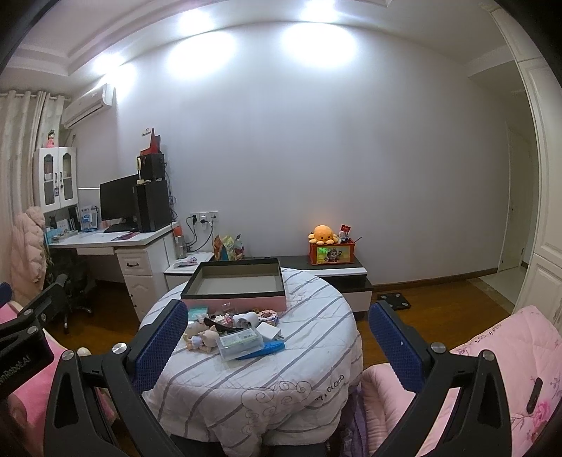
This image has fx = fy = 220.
I need to know: is the point at x=144, y=338 nearer the camera than the point at x=217, y=244 is? (yes/no)
Yes
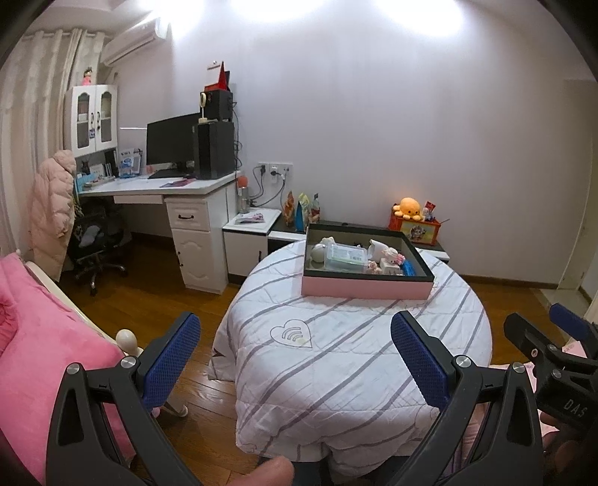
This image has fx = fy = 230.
I need to know: is the point at x=460, y=313 nearer the camera than the point at x=202, y=153 is? (yes/no)
Yes
